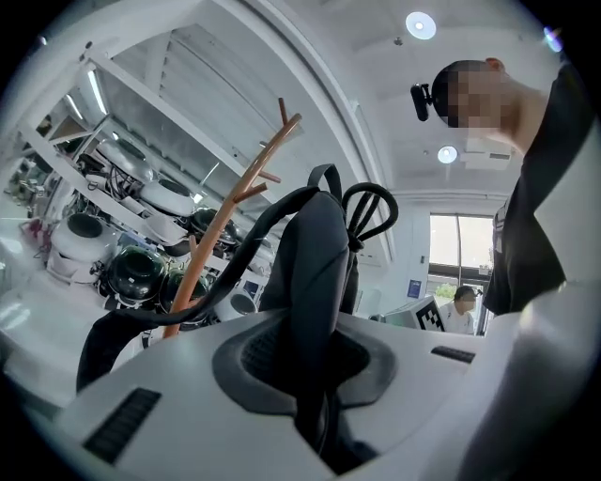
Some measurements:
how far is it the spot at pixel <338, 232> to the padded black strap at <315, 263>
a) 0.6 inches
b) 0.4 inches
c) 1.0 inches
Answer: c
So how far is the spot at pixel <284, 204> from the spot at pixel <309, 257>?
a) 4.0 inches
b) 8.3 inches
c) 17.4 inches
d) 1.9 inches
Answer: d
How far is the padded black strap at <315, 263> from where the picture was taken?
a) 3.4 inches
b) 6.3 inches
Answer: a
